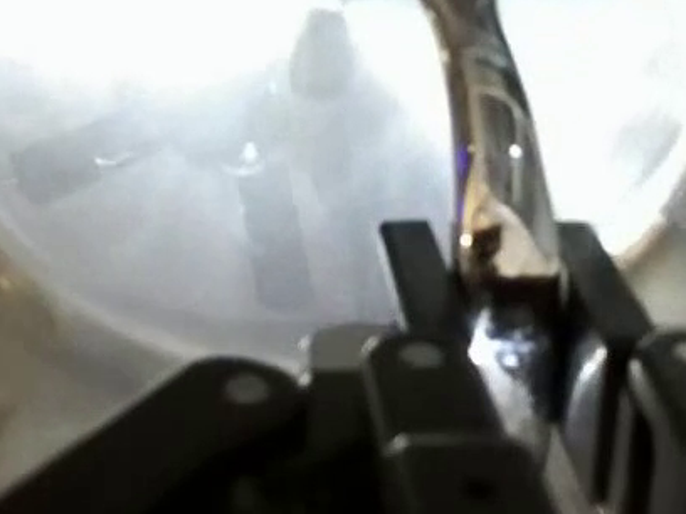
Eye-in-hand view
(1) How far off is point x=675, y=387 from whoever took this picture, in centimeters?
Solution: 12.5 cm.
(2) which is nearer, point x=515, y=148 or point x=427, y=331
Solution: Point x=427, y=331.
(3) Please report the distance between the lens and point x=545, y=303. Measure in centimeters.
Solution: 16.0 cm.
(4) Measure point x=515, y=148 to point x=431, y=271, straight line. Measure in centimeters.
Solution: 2.3 cm.
